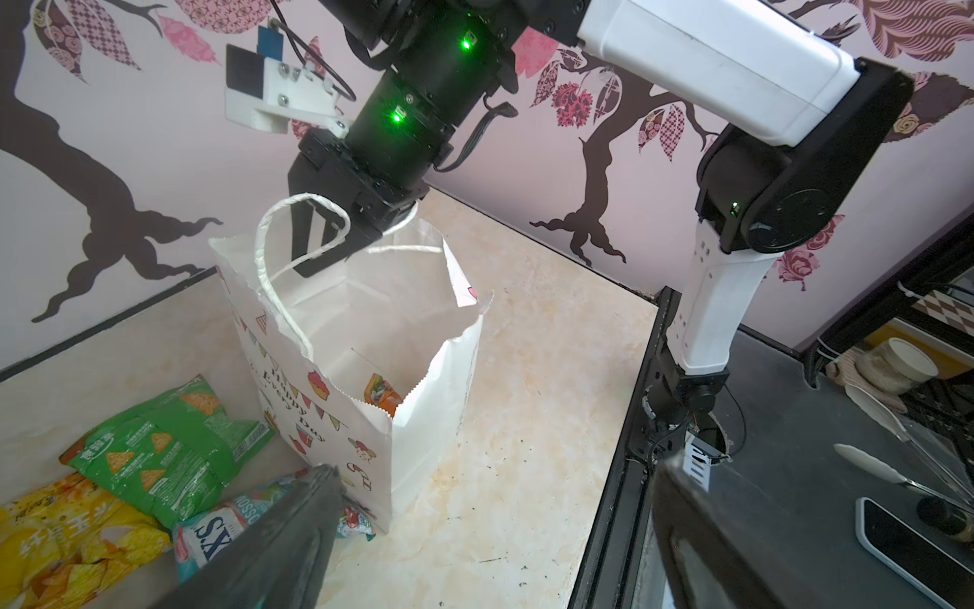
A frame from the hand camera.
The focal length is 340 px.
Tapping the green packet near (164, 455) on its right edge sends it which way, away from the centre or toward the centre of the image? Away from the centre.
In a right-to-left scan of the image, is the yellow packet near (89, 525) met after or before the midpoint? After.
